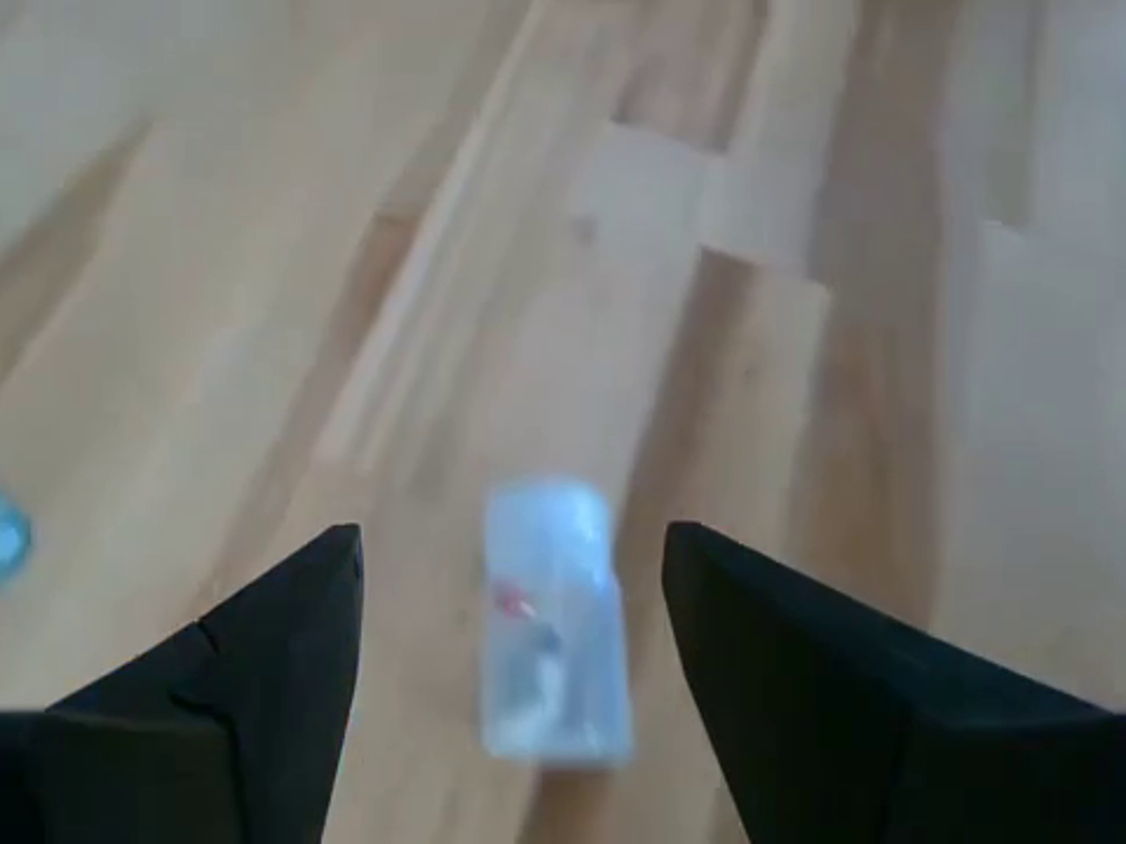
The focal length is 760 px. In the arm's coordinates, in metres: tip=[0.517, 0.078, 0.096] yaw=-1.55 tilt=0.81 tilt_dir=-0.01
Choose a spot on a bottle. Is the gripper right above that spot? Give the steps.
Bottle: pixel (557, 692)
Where the gripper would land: (485, 655)
Error right in the picture ≈ 0.016 m
Error up in the picture ≈ -0.010 m
Picture right, in the arm's axes = (cos(yaw), sin(yaw)) = (cos(-1.55), sin(-1.55)) = (0.021, -1.000)
Picture up, in the arm's axes = (-sin(yaw), cos(yaw)) = (1.000, 0.021)
Move = error right · picture right + error up · picture up = 0.016 · (0.021, -1.000) + (-0.010) · (1.000, 0.021) = (-0.010, -0.016) m
New position = tip + move = (0.517, 0.078) + (-0.010, -0.016) = (0.507, 0.062) m
Distance to move = √((-0.010)² + (-0.016)²) = 0.019 m
Lined up (within 0.02 m)? 0.019 < 0.02, so yes
